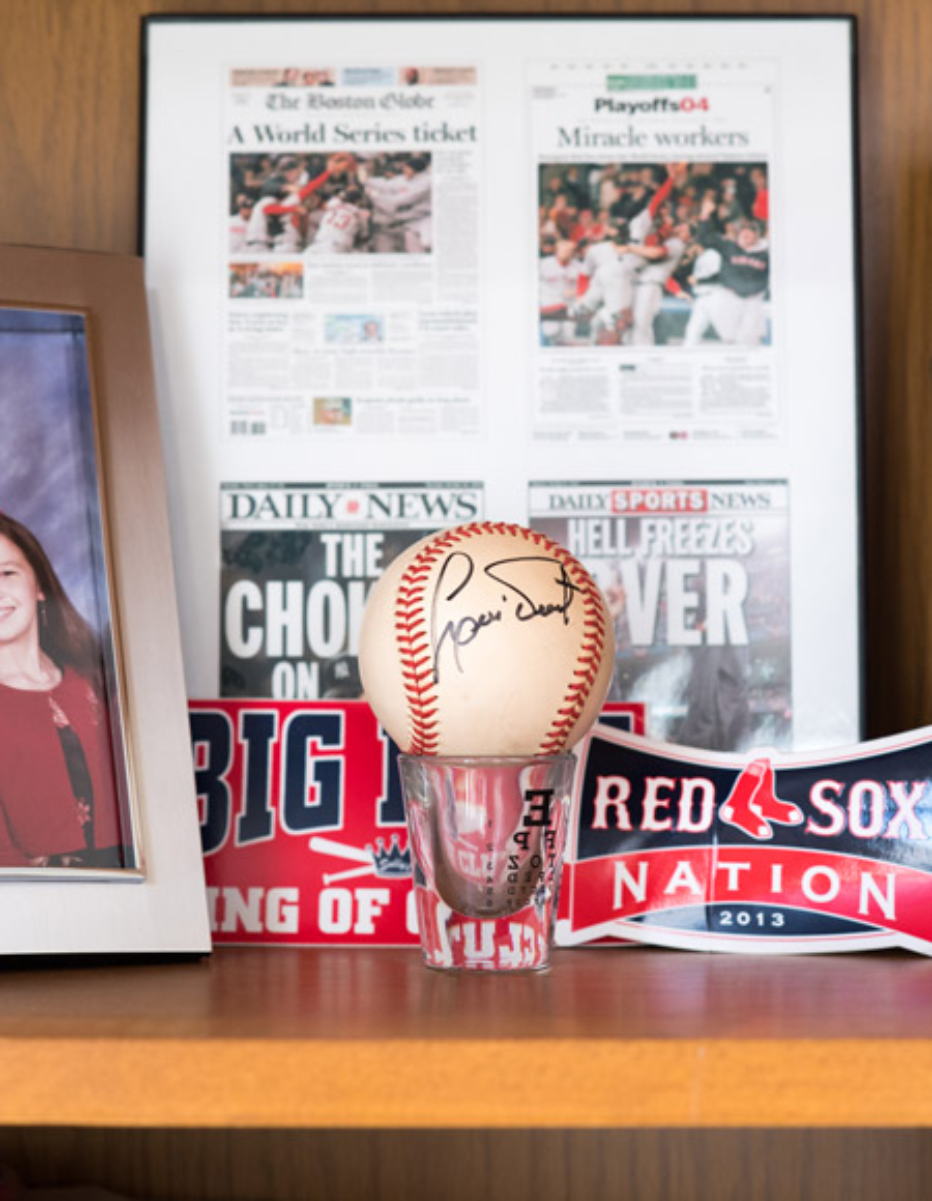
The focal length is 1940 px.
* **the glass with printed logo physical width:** 0.044 m.
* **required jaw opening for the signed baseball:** 0.073 m.
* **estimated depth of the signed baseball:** 0.551 m.
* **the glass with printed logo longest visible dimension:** 0.063 m.
